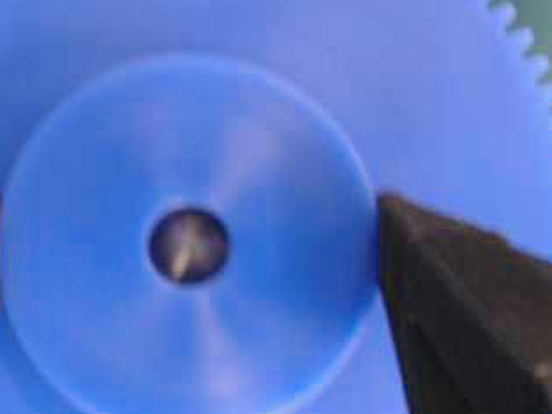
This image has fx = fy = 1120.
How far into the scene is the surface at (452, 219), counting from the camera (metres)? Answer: Roughly 0.151 m from the viewpoint.
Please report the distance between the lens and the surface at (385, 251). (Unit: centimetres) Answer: Maybe 16.2 cm.
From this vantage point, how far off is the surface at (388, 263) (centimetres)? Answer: It's about 16.0 cm away.
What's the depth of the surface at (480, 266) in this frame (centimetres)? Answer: Roughly 13.0 cm from the viewpoint.
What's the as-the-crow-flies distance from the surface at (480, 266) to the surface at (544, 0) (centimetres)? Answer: Roughly 12.0 cm in a straight line.
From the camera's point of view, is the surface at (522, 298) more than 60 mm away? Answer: Yes
